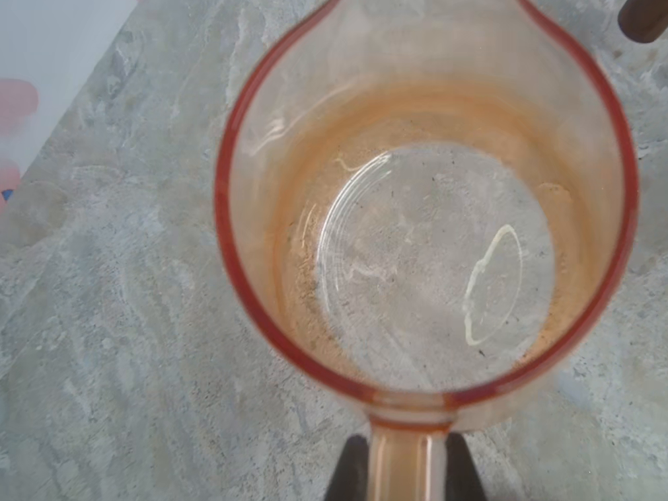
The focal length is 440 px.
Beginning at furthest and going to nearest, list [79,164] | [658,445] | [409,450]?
[79,164]
[658,445]
[409,450]

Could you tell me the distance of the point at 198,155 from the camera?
291 mm

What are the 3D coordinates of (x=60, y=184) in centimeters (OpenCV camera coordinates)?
(-17.7, -4.3, 32.2)

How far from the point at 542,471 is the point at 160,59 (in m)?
0.326

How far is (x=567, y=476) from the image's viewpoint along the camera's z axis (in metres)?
0.192

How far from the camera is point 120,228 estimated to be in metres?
0.299

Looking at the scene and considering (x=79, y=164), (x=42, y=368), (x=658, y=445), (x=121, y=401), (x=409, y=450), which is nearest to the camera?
(x=409, y=450)

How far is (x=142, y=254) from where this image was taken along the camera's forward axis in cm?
28.9

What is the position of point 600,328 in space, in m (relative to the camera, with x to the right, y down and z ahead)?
(0.126, 0.035, 0.197)

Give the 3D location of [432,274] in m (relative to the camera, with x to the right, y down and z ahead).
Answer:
(0.052, 0.012, 0.228)

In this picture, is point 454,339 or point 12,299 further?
point 12,299

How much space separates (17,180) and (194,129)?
131 mm

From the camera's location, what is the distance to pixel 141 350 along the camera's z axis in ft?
0.905

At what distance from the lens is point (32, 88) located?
0.328m

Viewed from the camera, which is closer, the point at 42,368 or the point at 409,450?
the point at 409,450

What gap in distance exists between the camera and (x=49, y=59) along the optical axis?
1.074 ft

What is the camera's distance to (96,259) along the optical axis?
299mm

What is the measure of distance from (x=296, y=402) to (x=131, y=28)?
0.272 meters

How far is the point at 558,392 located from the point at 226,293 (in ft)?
0.592

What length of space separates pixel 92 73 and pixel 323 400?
0.270 meters

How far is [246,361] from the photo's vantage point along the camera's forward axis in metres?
0.253

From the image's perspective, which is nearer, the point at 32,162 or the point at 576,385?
the point at 576,385

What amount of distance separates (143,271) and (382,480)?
239mm
